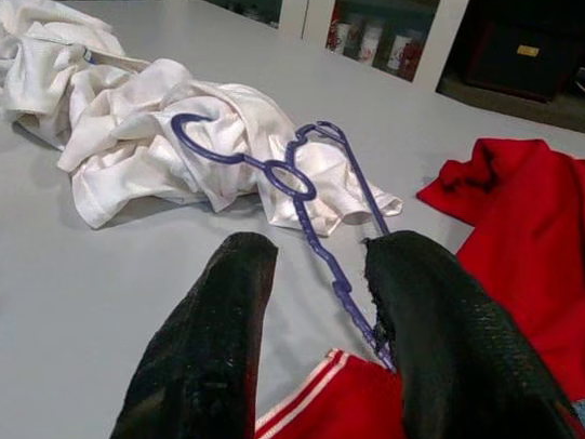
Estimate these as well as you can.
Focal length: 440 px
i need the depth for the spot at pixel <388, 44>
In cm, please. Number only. 122.6
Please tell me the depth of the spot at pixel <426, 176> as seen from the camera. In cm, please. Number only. 46.8
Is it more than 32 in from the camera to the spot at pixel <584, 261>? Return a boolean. False
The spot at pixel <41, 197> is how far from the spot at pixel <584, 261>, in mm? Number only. 405
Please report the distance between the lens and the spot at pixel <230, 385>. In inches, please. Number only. 2.4
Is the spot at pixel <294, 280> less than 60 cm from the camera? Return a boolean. True
